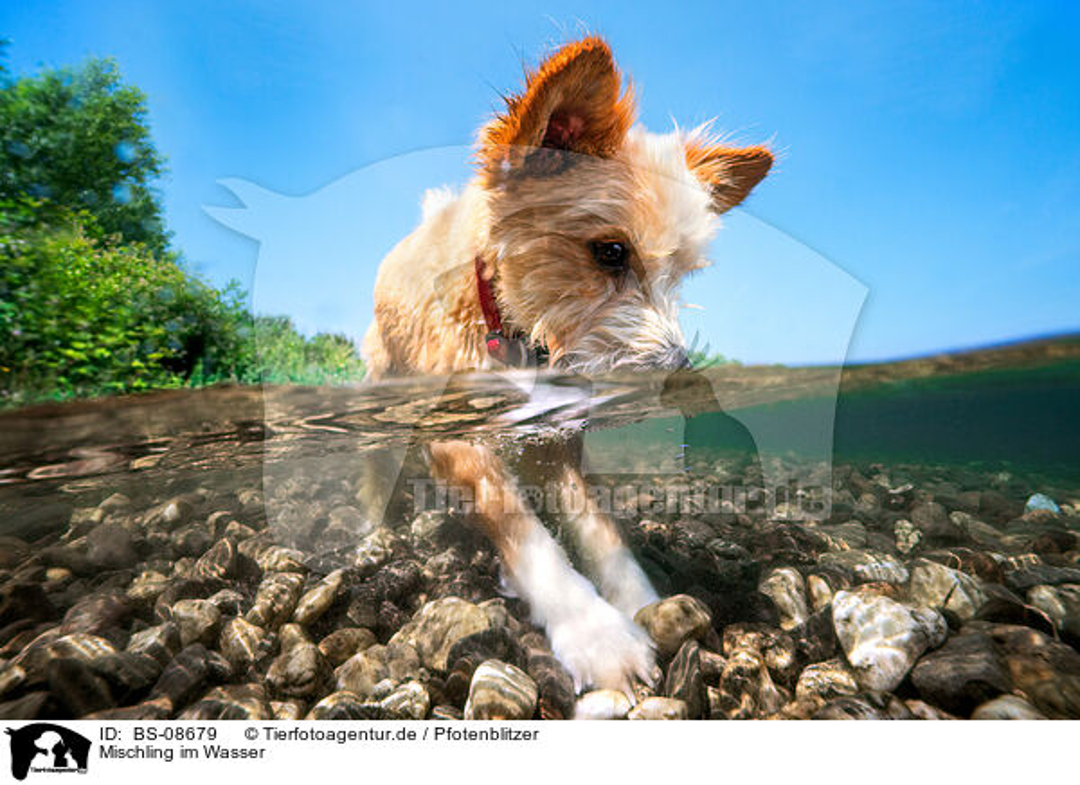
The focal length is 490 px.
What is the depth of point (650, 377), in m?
0.36
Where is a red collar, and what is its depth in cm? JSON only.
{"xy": [495, 333], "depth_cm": 36.5}
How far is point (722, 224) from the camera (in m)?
0.40
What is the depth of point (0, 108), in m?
0.30
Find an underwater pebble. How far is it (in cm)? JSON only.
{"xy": [884, 636], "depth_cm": 25.4}
